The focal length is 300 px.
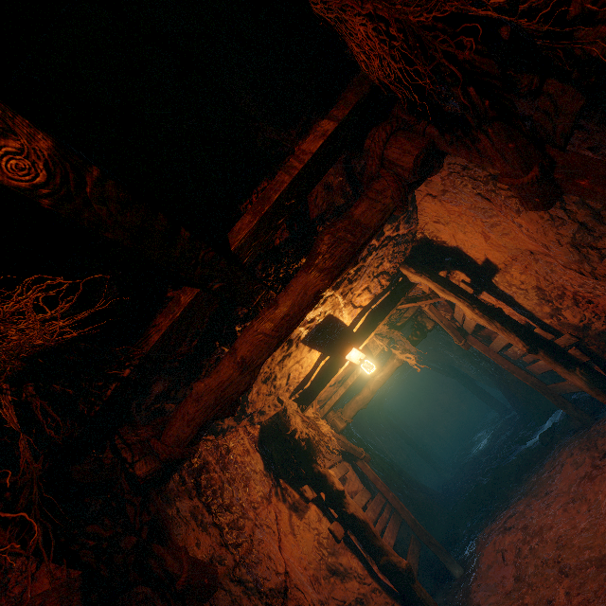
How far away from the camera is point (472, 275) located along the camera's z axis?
5.53 m

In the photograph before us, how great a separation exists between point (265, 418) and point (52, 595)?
161 inches

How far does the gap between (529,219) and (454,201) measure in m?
1.15

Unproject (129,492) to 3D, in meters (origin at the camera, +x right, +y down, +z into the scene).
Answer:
(-1.47, 1.61, 2.56)

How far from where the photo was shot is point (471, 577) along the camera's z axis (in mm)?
5809

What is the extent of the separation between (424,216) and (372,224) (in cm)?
305

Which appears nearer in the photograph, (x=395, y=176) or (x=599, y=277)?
(x=395, y=176)

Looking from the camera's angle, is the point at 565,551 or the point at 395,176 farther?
the point at 565,551

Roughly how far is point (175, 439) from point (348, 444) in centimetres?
573

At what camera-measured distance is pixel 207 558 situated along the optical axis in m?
3.31

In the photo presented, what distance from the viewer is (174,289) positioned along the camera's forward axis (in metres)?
2.74

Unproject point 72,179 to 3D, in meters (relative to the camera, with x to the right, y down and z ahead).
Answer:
(-1.03, -0.55, 1.35)

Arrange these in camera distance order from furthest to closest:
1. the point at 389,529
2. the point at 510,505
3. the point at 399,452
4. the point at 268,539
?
the point at 399,452 > the point at 510,505 > the point at 389,529 > the point at 268,539

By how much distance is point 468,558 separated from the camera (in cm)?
658

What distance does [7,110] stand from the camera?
1105 mm

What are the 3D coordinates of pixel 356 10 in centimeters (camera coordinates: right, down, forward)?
(30, -163, 170)

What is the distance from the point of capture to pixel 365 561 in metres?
4.89

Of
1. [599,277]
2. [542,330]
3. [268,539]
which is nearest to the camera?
[599,277]

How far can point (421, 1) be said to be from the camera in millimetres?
1473

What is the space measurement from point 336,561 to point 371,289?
443cm

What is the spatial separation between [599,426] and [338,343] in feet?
17.1

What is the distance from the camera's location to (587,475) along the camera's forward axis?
5.12 metres

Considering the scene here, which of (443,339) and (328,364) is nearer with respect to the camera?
(328,364)
